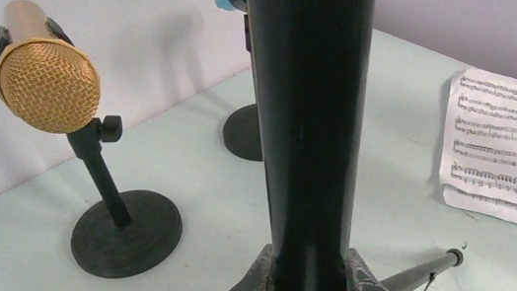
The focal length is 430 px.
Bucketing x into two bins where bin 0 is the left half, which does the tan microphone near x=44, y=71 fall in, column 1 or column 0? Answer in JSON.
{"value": "column 0"}

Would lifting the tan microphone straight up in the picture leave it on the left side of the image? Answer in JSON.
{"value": "yes"}

